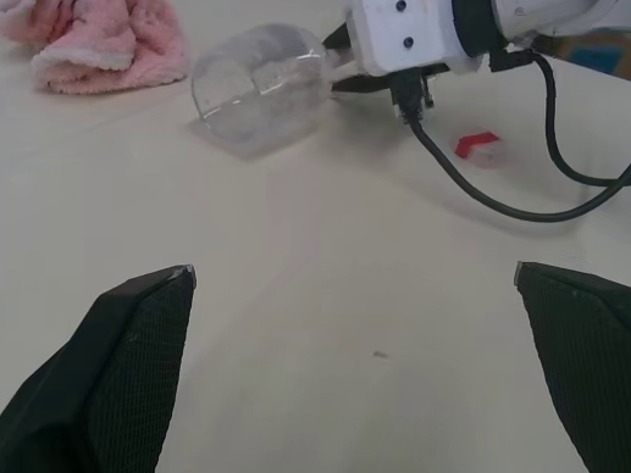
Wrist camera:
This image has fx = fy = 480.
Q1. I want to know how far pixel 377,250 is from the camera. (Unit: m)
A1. 0.257

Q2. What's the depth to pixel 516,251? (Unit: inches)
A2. 10.6

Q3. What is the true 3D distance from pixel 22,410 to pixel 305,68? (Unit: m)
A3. 0.285

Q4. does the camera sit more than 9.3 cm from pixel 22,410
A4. no

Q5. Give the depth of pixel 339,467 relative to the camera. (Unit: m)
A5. 0.167

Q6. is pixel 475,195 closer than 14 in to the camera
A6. yes

